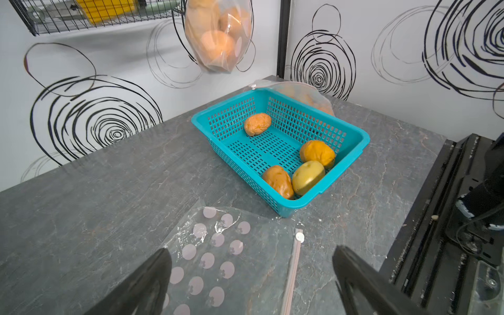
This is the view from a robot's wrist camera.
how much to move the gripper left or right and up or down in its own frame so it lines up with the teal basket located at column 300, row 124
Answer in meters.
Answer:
To center the teal basket located at column 300, row 124 on the tool axis, the gripper moves 0.139 m right and 0.052 m down.
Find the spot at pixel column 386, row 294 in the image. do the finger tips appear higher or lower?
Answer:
In the image, the finger tips appear higher than the spot at pixel column 386, row 294.
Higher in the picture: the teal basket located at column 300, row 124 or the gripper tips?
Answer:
In the picture, the teal basket located at column 300, row 124 appears higher than the gripper tips.
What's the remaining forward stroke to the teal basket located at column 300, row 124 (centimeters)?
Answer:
Approx. 41.5 cm.
